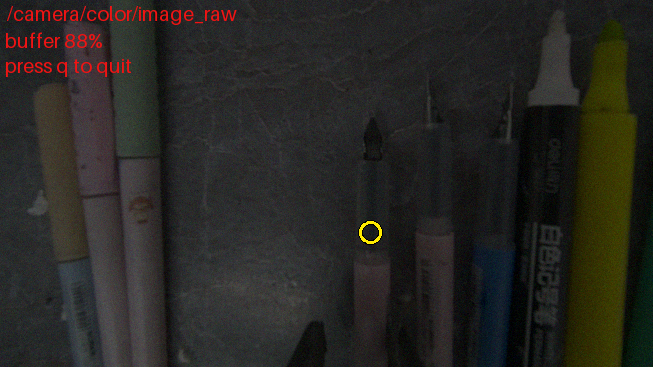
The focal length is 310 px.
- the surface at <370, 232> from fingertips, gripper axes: right 7 mm, up 26 mm, forward 16 mm
